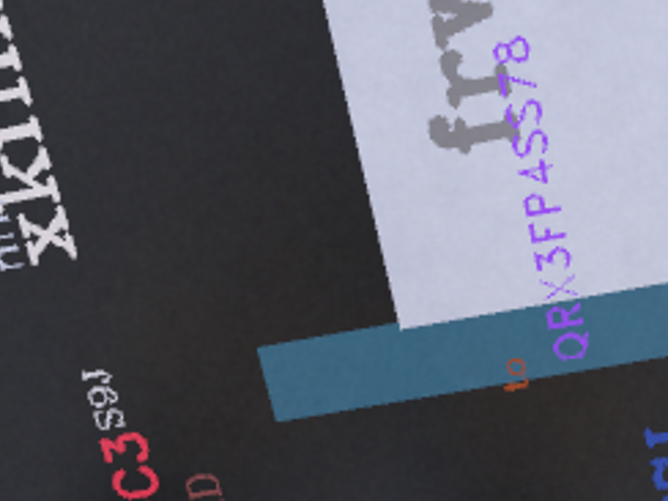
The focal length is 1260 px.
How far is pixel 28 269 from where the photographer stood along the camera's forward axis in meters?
0.11

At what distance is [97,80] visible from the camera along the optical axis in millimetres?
102

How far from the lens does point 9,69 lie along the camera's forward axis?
0.10 m

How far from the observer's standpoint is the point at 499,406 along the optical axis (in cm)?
10.4

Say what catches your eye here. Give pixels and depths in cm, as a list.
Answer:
- book (472,297): 10.2 cm

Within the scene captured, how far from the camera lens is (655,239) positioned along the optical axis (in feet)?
0.32

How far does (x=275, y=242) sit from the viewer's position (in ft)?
0.34

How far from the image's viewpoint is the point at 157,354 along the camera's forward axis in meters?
0.11

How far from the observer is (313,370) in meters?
0.11

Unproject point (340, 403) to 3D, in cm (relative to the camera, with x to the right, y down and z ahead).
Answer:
(0.1, 1.3, 10.7)
